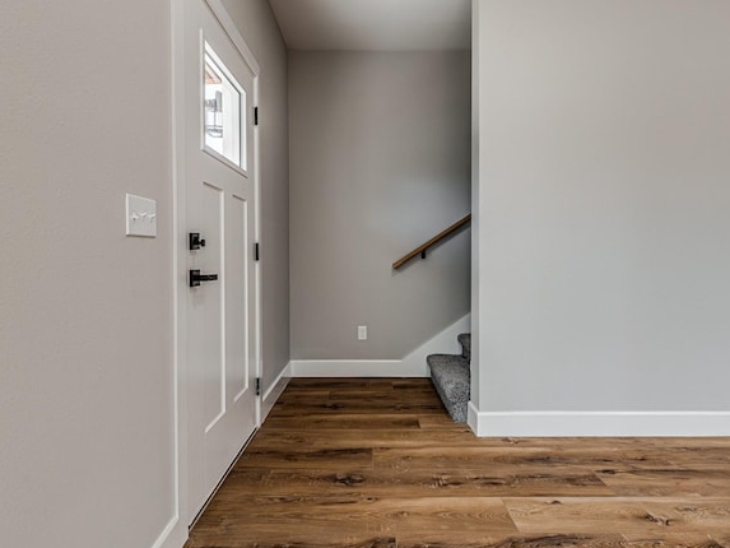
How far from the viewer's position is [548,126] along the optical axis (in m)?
2.24

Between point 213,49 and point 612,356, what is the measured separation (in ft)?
7.77

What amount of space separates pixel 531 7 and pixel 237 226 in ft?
6.07

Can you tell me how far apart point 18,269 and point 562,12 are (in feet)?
8.37

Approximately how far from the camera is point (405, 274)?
11.2 ft

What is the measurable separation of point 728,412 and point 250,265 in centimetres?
260

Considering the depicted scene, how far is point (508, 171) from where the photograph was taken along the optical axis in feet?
7.36

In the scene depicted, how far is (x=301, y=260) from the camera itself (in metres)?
3.39

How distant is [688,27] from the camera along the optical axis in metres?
2.25

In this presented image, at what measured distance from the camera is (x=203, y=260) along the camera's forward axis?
163 centimetres

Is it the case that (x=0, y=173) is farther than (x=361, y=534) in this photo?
No

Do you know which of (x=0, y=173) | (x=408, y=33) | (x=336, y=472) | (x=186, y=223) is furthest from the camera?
(x=408, y=33)

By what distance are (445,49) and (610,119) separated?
61.1 inches

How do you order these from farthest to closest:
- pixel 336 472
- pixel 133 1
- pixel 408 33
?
pixel 408 33, pixel 336 472, pixel 133 1

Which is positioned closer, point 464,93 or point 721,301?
point 721,301

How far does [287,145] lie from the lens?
3.30 metres

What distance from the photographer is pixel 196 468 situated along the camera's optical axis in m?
1.53

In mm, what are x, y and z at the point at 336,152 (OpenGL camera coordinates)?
(-219, 944, -3372)

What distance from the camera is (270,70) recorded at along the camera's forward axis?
273 centimetres

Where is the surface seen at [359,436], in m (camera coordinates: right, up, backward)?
(-0.03, -0.84, -2.26)

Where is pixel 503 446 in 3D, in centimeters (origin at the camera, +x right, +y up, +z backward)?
(68, -85, -216)

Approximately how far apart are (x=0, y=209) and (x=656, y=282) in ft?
8.64
